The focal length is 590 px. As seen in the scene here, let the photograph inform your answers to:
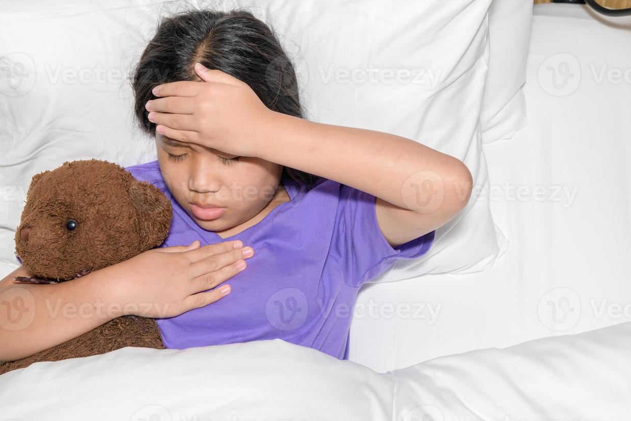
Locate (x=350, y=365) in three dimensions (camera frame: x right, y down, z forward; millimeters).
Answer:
(48, 211, 806)

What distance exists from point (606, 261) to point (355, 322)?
47 cm

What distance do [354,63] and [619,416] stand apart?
2.20ft

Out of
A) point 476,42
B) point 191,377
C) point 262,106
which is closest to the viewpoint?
point 191,377

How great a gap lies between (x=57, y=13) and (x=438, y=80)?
26.8 inches

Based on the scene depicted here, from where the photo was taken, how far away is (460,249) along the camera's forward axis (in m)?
1.07

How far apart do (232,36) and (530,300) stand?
2.26 ft

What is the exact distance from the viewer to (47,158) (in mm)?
1094

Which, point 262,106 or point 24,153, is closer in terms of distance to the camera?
point 262,106

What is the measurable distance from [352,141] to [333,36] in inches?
10.8

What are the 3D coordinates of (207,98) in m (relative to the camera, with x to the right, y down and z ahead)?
(-0.16, -0.16, 0.85)

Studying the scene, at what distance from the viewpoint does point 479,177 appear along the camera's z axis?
1.11m

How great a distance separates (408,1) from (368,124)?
218 millimetres

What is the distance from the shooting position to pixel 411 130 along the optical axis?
1047 mm

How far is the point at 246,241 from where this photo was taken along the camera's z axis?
38.6 inches

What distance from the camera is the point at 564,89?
3.98 feet

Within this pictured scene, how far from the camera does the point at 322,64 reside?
3.44 ft

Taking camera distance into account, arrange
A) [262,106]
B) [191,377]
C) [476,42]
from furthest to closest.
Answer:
[476,42]
[262,106]
[191,377]

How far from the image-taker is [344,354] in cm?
104

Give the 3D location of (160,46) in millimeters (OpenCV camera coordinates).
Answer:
(-248, -261, 946)

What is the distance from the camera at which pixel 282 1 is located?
3.48 feet

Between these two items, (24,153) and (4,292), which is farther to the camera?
(24,153)

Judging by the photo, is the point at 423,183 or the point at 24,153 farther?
the point at 24,153
